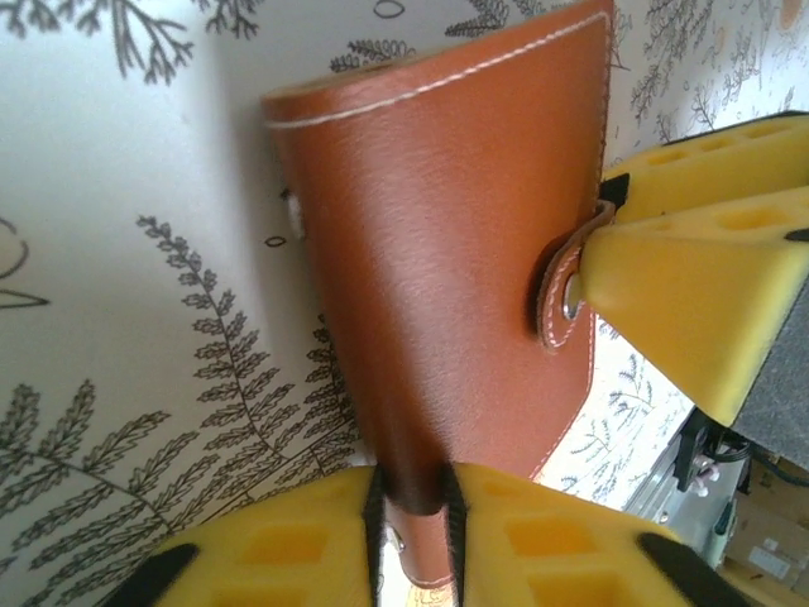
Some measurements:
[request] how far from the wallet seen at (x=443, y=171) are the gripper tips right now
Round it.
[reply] 6 cm
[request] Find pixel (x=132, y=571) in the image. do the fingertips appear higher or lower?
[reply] higher
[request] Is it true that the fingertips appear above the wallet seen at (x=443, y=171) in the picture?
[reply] no
